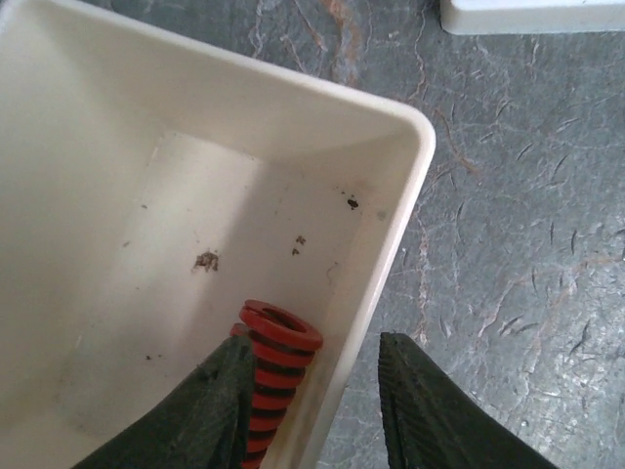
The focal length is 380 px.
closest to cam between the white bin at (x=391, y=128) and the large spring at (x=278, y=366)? The white bin.
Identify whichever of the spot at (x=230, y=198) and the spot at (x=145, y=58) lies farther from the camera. The spot at (x=230, y=198).
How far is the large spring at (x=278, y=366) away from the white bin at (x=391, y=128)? 0.075 metres.
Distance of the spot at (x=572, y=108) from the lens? 0.144 metres.
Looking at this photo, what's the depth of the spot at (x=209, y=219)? 0.154 metres.
